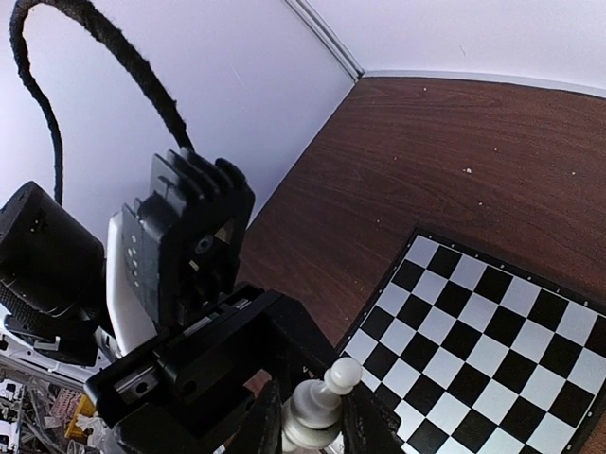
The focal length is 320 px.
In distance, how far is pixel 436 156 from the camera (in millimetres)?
424

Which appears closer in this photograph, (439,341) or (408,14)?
(439,341)

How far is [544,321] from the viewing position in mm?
225

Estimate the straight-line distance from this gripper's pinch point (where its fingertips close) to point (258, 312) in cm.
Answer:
5.5

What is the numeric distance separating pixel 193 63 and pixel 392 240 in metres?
0.475

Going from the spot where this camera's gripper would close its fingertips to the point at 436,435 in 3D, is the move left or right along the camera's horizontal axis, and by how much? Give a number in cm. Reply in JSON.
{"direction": "right", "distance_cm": 11.7}

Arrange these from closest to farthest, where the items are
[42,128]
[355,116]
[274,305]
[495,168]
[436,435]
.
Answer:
[274,305] < [436,435] < [495,168] < [42,128] < [355,116]

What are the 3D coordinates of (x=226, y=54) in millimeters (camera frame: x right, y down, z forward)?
(-159, -333, 556)

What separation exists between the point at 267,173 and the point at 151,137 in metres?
0.261

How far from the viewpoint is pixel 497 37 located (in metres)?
0.365

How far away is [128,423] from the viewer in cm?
8.6

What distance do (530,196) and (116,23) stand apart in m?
0.685

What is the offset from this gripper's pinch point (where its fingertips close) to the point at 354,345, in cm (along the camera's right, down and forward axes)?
(5.1, 8.3, 25.3)

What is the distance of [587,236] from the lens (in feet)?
0.782

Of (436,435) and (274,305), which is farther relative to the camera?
(436,435)

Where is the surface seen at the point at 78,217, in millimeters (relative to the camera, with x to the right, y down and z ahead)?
(-428, -14, 494)

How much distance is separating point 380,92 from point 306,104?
174mm

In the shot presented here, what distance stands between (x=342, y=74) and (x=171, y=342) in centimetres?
73.1

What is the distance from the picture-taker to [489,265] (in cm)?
28.9

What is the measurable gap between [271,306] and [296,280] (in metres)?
0.343

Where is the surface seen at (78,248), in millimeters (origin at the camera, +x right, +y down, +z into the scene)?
(-119, 12, 137)

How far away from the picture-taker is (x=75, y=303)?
13.6 cm

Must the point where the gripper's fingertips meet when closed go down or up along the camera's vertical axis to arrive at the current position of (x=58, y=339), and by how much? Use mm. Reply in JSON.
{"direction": "down", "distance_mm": 23}

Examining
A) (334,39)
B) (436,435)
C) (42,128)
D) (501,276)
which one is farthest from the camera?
(334,39)

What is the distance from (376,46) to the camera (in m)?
0.590

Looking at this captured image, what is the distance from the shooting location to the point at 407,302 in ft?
1.089

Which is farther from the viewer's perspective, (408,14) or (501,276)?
(408,14)
